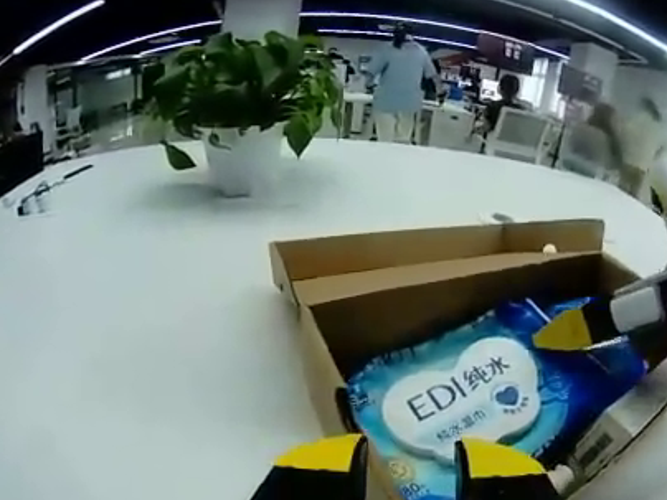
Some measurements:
Roughly how far is point (189, 393) from point (398, 162) in the actual scene?
The distance is about 29.1 inches.
What's the distance from my viewpoint to point (524, 367)?
It's roughly 8.0 inches from the lens.
Report the depth value at point (623, 205).
It's about 28.5 inches away.
What's the camera depth reading for point (189, 393)?
Roughly 9.6 inches.
Which lies at a shorter distance from the camera: point (398, 162) or point (423, 109)?
Closer: point (398, 162)
Could you estimate how far point (601, 428) is from the camera?
Somewhere near 5.5 inches.
